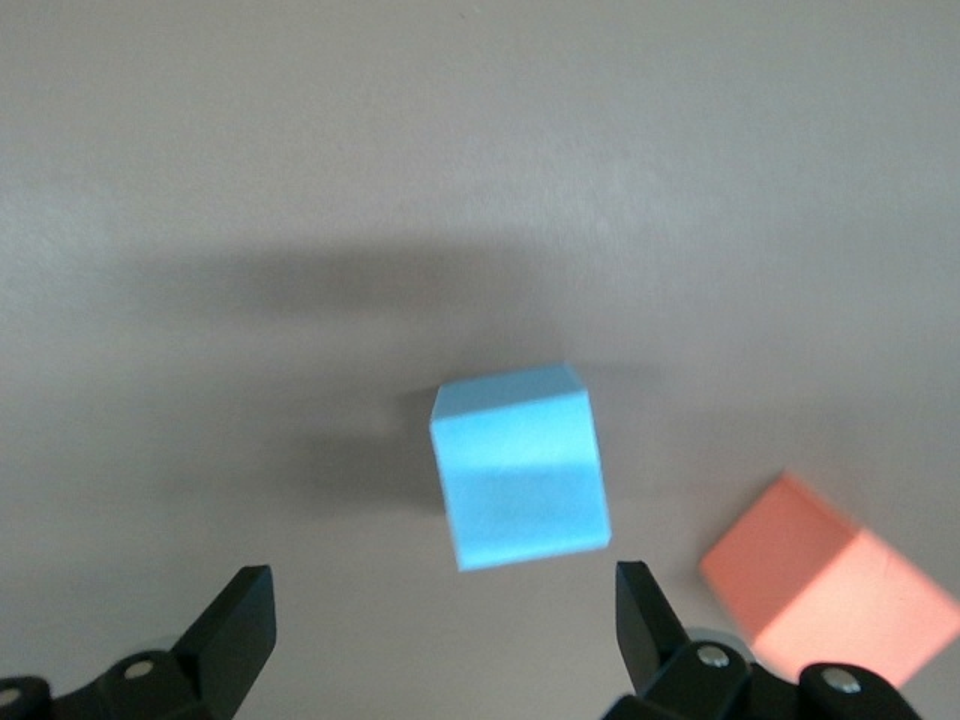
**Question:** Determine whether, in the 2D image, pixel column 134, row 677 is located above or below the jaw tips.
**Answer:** Below

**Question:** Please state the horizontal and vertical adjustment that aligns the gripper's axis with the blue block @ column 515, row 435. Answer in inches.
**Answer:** Right 0.9 inches; up 1.1 inches

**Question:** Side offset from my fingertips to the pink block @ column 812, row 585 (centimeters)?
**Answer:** Right 13.7 centimeters

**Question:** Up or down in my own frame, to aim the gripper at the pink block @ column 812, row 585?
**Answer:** Down

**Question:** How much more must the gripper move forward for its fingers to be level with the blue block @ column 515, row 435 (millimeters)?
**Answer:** Around 50 millimeters

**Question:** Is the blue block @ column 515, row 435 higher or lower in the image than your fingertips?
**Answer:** Higher

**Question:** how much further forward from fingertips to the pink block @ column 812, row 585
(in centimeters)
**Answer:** Around 5.2 centimeters

